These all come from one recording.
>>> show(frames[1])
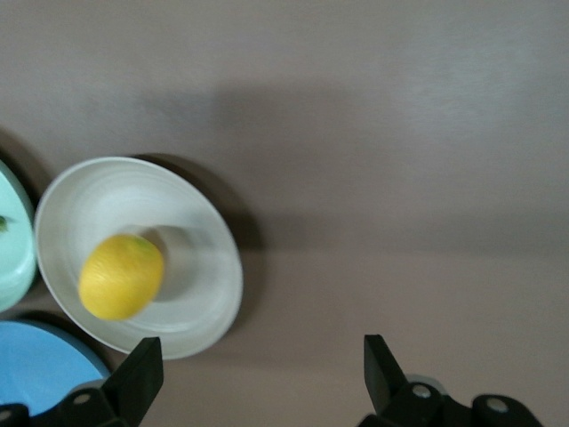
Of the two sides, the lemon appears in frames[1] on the left.
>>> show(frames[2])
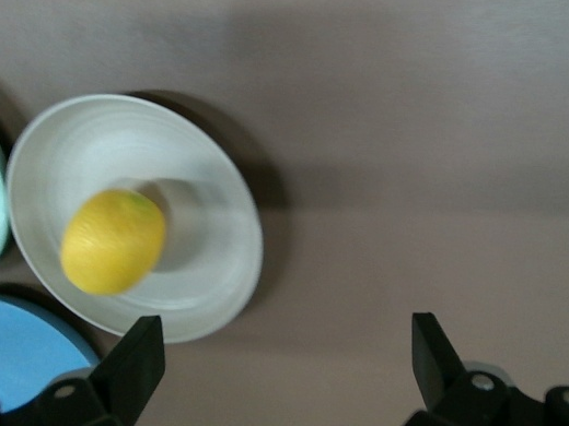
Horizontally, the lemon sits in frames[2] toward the left.
